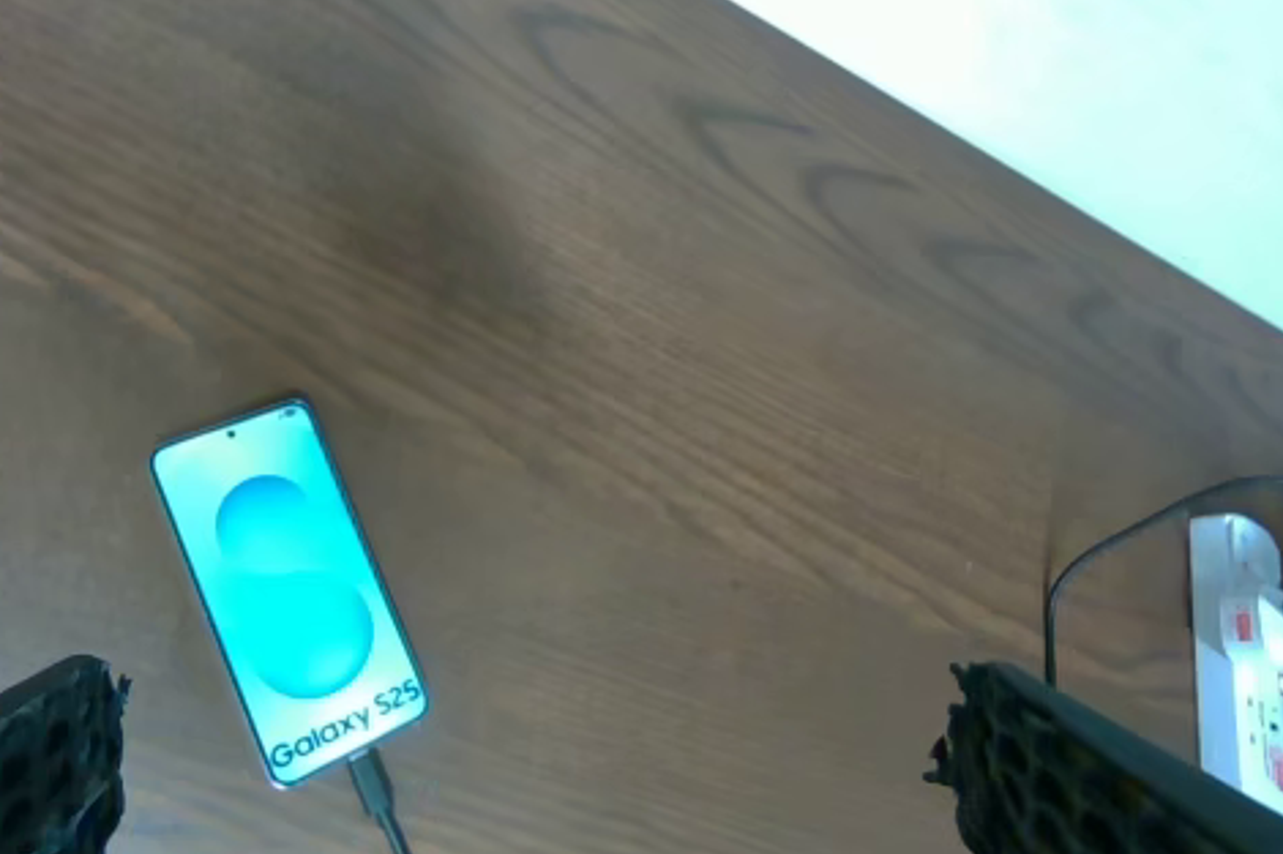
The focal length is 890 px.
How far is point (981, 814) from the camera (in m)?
0.091
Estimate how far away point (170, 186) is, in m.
0.396
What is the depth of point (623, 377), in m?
0.465
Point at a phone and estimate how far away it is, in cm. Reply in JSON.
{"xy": [268, 533], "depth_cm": 36.5}
